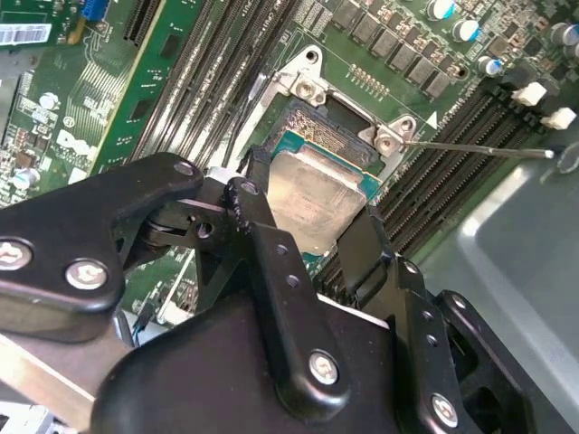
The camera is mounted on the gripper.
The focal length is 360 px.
The front-to-back separation from point (239, 214) back to point (308, 255) is 6.5 centimeters.
The front-to-back separation from point (367, 357) back to the processor chip seen at (312, 194) is 6.3 centimeters.
The front-to-back separation from point (326, 346) back to point (231, 59) is 9.1 centimeters.
Between point (254, 177) and point (422, 94), the nearer to the camera turns out to be point (254, 177).
